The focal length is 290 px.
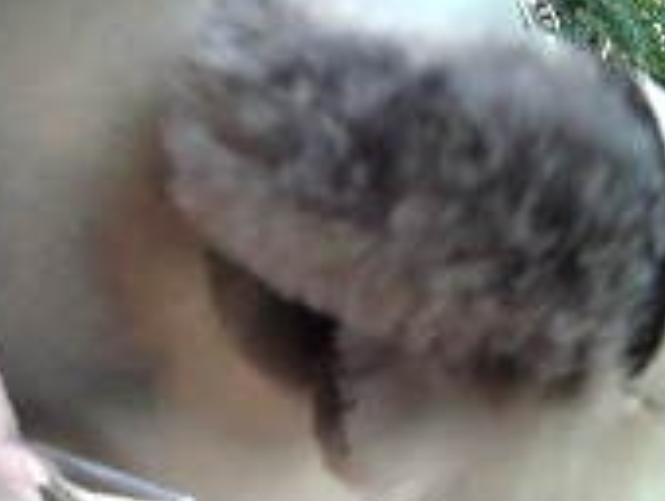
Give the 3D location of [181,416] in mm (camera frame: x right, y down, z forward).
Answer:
(-40, 46, 66)

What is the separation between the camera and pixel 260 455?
82 millimetres

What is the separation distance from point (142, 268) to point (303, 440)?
7.8 centimetres

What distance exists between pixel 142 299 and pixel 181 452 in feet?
0.161

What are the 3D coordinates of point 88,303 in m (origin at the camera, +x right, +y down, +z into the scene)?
(-0.055, 0.011, 0.052)

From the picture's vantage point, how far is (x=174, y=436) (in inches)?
2.55

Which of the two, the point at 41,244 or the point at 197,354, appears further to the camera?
the point at 197,354

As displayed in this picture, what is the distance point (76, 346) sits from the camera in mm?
50

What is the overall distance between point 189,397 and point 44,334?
4.2cm

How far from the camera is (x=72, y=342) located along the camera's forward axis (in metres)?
0.050

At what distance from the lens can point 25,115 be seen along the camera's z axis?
1.64 inches

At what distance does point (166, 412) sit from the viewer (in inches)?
2.50

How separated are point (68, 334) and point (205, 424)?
1.81 inches

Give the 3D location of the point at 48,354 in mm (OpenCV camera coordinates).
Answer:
(-66, 23, 46)

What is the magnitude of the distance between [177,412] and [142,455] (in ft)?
0.061

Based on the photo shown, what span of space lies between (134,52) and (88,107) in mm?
18

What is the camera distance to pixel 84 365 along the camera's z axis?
5.2 centimetres

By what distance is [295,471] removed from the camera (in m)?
0.091

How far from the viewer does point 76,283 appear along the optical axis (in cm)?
5.1
